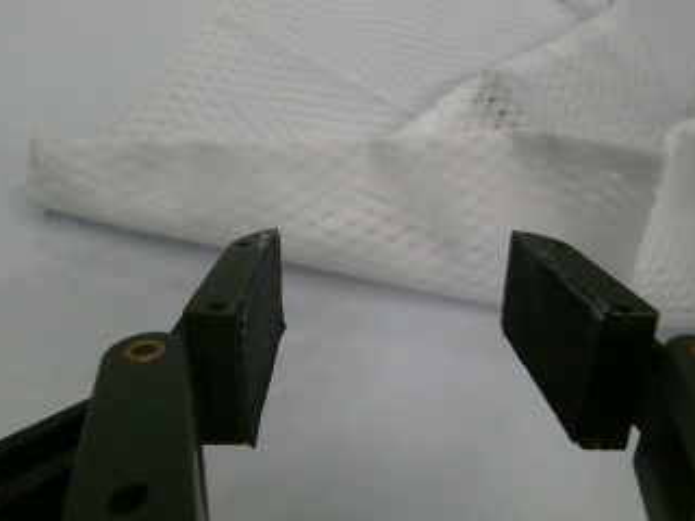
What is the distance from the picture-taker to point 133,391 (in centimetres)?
6.1

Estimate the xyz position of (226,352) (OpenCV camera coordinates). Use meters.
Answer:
(-0.019, 0.015, 0.075)

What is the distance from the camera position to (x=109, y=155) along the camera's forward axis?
15.7 cm

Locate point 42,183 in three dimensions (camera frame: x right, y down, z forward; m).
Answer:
(-0.101, -0.026, 0.155)

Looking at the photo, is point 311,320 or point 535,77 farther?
point 535,77

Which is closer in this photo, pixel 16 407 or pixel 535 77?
pixel 16 407

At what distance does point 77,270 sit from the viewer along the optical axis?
0.151m

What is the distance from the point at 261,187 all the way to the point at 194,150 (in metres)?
0.026

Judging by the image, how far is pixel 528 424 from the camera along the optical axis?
16.3cm

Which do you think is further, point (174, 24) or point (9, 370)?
point (174, 24)

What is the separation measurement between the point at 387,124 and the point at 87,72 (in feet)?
0.403

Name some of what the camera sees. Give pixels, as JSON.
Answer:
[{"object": "mesh cloth", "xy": [365, 196]}]

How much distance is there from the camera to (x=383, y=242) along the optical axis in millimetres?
166

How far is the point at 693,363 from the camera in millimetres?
65

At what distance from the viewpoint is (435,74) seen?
0.224 metres

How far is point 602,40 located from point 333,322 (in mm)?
237

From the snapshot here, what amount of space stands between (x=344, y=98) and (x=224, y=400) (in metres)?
0.160

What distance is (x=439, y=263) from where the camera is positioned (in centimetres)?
17.1
